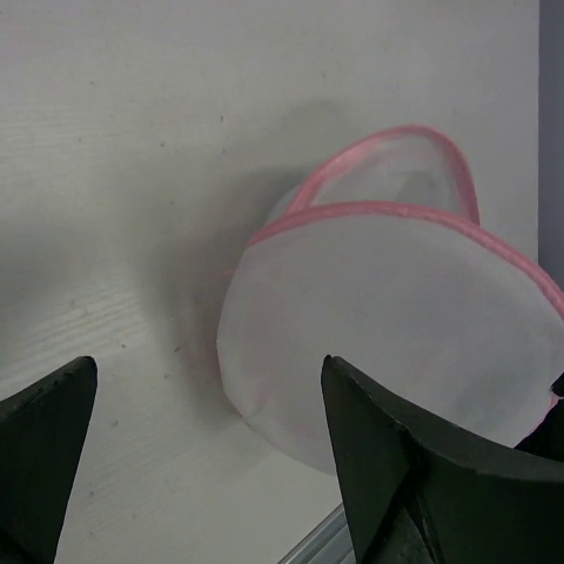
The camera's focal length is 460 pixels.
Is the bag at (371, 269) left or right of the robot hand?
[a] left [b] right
[b]
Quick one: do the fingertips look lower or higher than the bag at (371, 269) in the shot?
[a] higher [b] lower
[b]
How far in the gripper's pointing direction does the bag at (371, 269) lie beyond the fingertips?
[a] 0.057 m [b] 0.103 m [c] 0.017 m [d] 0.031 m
[a]
